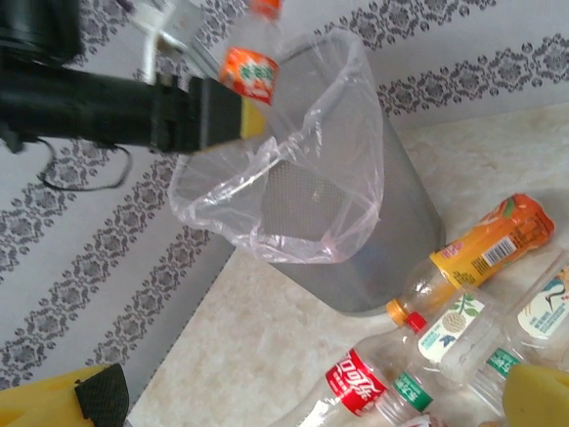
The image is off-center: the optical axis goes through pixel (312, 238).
Locate the bottle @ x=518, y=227 relative to the gripper fingertips. Express the answer as x, y, z in cm on the camera axes x right, y up, z backward. 21.8, 4.7, -31.3
